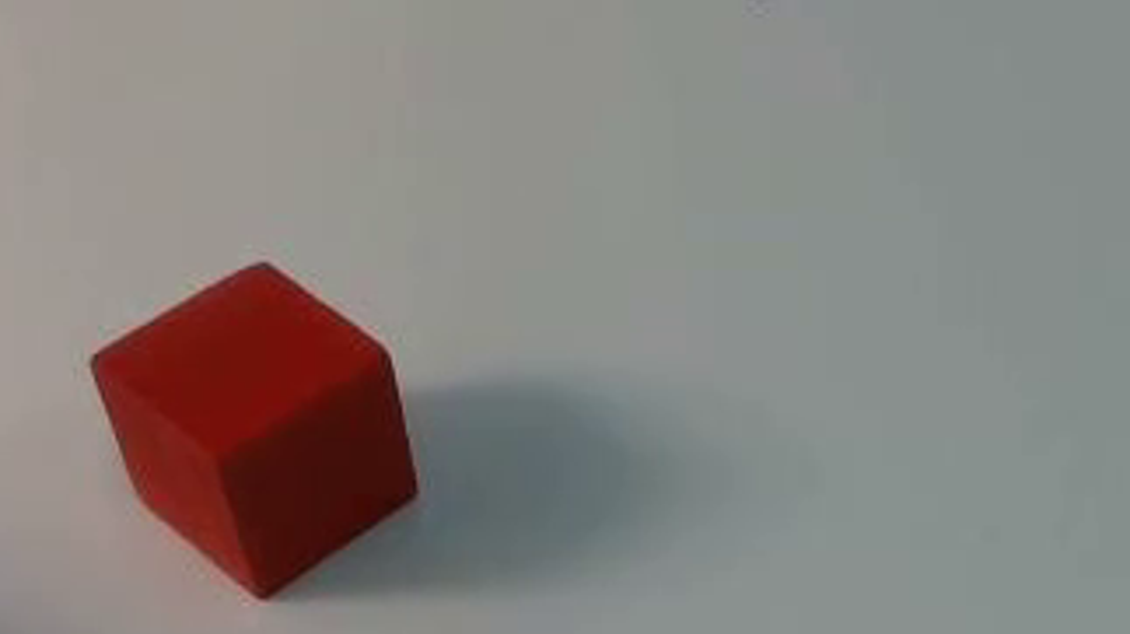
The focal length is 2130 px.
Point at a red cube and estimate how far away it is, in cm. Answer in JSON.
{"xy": [250, 401], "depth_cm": 48.0}
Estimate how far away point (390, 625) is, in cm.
50.4
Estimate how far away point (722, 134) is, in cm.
62.6
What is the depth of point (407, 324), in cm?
57.3
